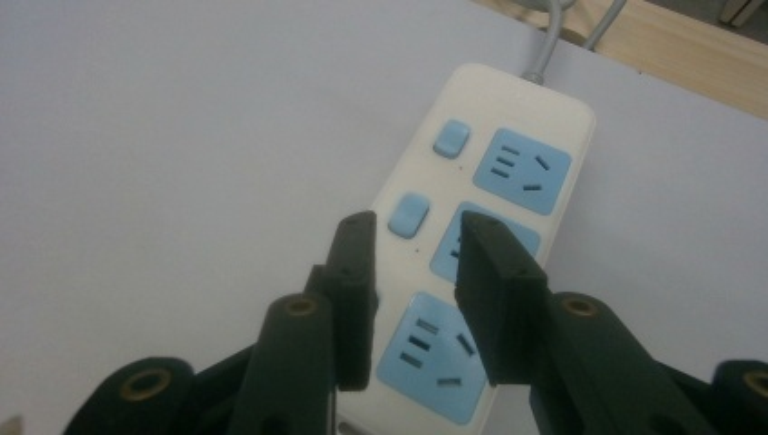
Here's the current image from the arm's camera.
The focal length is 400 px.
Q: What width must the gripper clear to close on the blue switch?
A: 0.5 in.
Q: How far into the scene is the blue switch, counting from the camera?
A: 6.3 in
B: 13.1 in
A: A
